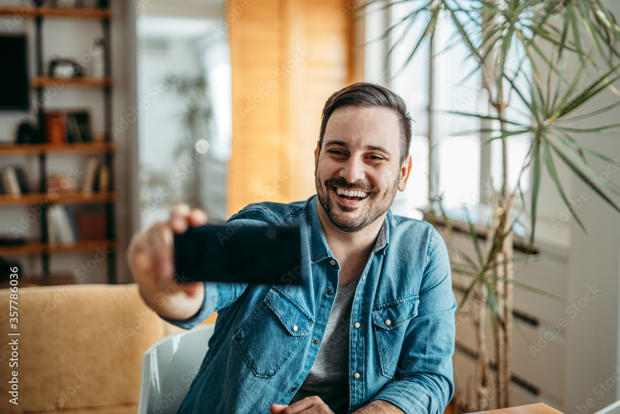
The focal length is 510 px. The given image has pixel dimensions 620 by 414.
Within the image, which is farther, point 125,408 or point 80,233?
point 80,233

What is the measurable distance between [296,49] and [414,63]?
3.13 ft

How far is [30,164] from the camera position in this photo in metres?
4.07

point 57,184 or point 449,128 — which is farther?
point 57,184

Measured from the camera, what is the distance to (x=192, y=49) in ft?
13.4

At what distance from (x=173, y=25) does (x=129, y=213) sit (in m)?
1.58

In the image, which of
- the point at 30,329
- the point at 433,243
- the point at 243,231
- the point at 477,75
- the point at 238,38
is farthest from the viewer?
the point at 238,38

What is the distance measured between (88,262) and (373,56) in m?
2.91

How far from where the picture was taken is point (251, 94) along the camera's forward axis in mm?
4012

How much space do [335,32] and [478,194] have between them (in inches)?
79.7

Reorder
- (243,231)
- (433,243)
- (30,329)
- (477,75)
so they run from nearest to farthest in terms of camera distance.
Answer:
(243,231) < (433,243) < (30,329) < (477,75)

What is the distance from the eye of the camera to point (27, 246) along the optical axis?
13.0 ft

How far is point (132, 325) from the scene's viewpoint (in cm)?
174

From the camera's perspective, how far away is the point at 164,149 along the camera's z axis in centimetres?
410

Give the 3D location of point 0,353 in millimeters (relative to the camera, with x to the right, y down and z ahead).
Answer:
(-972, 460, 1603)

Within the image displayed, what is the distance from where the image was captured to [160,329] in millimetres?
1800

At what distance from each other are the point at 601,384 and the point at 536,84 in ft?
3.45

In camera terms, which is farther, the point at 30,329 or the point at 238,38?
the point at 238,38

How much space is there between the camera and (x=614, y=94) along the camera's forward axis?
1.67 m

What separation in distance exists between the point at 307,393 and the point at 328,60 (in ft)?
11.2

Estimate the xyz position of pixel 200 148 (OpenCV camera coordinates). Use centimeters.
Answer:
(-89, -48, 416)

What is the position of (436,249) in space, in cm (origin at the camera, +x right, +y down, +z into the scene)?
(32, 11, 131)

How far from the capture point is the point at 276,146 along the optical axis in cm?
413
